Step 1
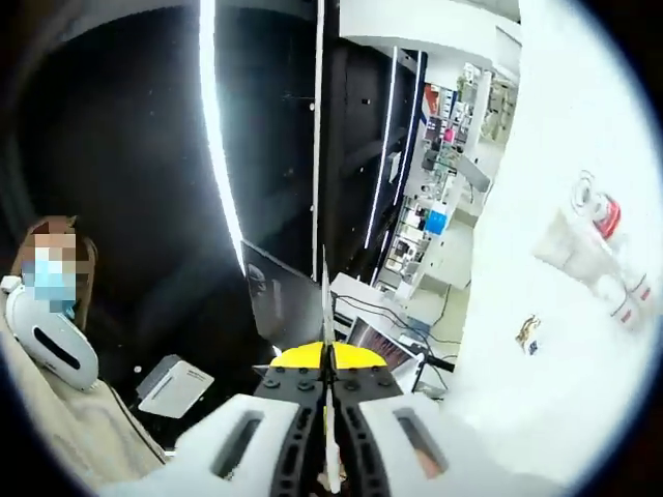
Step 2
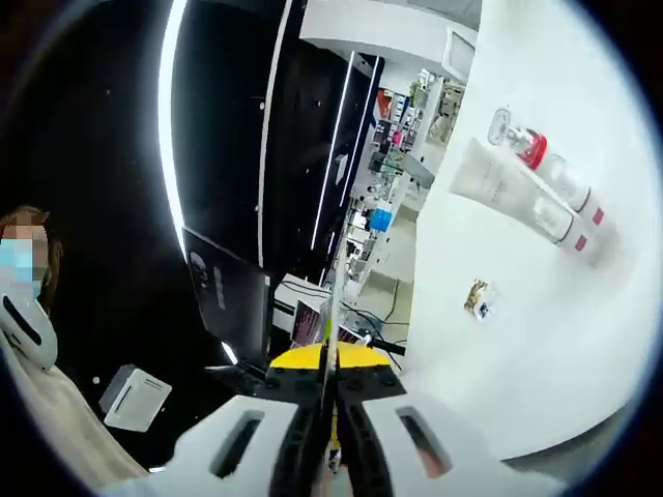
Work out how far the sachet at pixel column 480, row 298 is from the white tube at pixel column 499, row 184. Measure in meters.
0.26 m
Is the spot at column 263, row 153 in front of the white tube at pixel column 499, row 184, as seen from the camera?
no
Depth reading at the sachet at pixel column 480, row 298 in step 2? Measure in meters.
0.33 m
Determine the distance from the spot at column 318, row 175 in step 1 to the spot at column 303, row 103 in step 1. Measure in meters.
1.06 m
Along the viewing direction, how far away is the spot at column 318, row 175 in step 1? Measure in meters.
2.95 m
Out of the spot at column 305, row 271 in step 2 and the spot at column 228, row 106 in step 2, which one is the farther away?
the spot at column 305, row 271 in step 2
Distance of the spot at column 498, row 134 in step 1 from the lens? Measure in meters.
2.43 m
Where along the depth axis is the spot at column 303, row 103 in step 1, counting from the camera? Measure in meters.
2.23 m
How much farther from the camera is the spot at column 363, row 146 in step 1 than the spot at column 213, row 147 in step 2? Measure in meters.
1.62 m
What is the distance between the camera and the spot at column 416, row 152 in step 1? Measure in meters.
5.04 m
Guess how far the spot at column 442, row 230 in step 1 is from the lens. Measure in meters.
2.48 m
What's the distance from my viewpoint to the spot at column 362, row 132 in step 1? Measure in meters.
3.37 m
